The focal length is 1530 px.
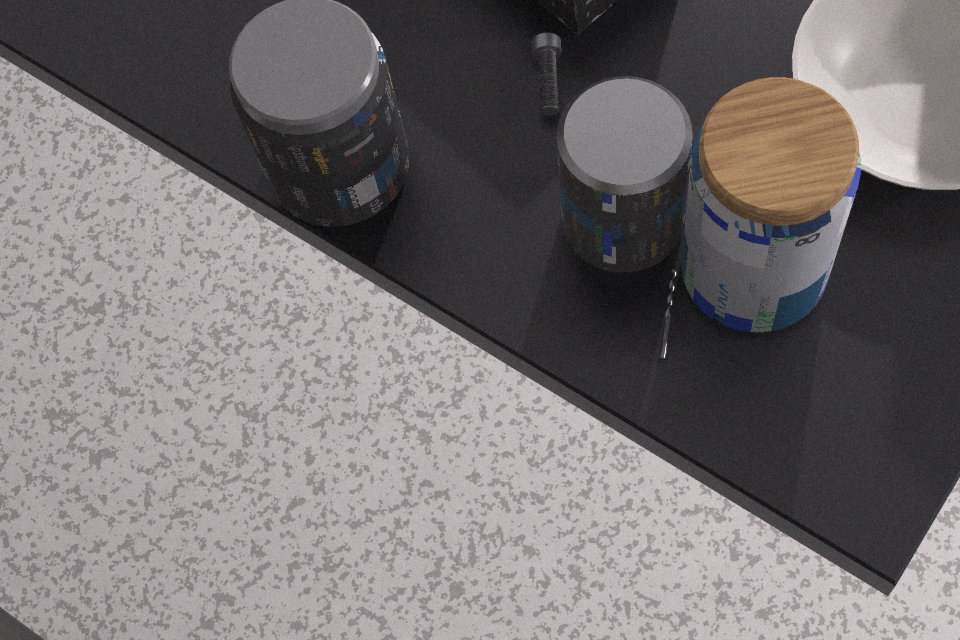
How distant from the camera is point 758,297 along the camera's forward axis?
846mm

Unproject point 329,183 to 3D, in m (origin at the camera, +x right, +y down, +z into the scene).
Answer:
(-0.087, -0.079, 0.890)

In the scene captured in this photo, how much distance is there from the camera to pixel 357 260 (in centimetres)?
94.1

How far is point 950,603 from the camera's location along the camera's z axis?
5.123ft

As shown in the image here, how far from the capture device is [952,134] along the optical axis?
0.934m

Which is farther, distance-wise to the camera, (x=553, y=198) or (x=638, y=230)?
(x=553, y=198)

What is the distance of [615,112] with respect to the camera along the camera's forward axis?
0.838 m

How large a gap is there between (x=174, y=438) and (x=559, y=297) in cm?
88.4

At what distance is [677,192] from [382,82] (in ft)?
0.577

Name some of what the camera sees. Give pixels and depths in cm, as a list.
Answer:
- jar [768,202]: 76.1 cm

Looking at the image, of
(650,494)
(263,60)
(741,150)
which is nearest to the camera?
(741,150)

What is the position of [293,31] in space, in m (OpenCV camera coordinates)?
(-0.104, -0.161, 0.854)

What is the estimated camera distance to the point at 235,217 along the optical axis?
70.83 inches

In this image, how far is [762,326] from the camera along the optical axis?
2.900 feet

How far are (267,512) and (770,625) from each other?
54.5cm

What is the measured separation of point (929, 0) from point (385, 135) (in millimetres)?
354

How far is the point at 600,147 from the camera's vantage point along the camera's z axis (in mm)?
830

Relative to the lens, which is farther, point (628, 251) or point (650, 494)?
point (650, 494)
